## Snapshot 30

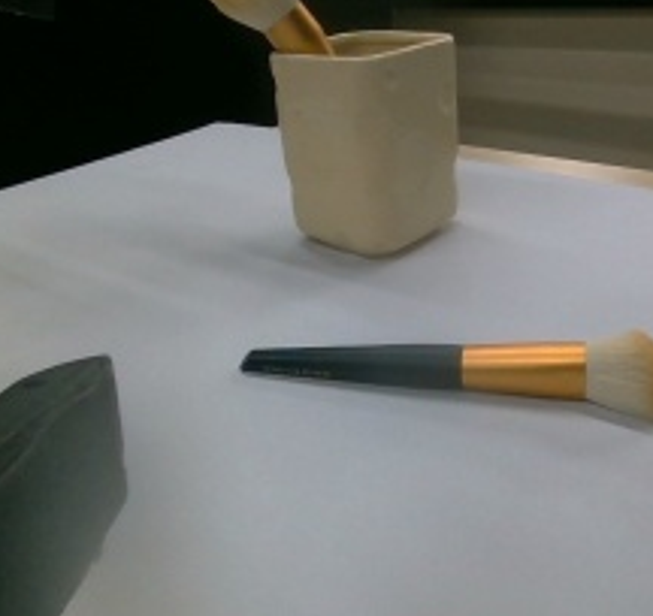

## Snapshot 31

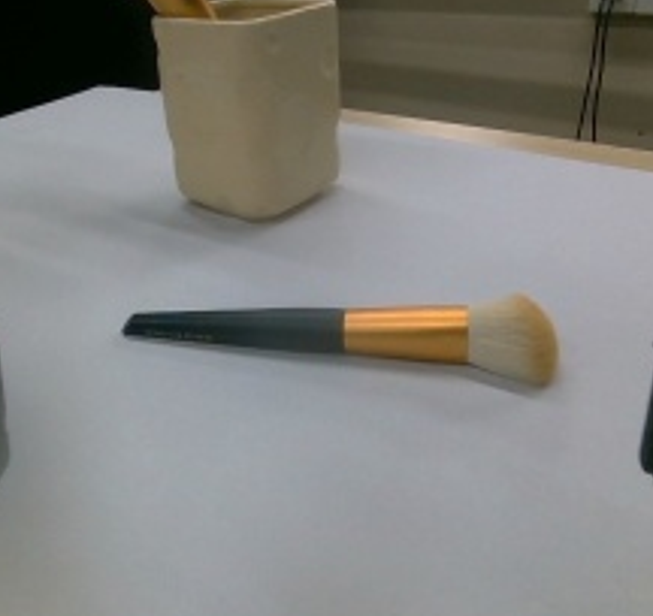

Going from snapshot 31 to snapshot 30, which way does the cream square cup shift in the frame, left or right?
right
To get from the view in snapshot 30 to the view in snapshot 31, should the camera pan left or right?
right
